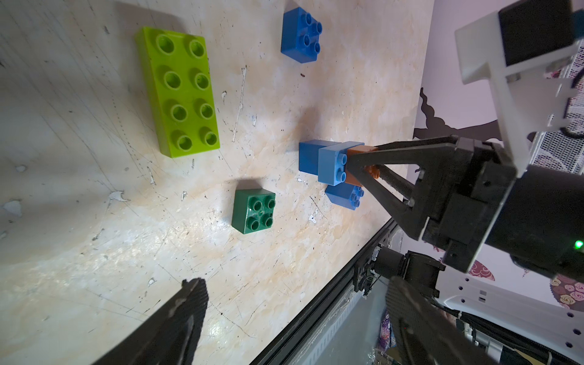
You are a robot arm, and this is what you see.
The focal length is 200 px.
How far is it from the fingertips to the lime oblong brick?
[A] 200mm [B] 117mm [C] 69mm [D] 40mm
B
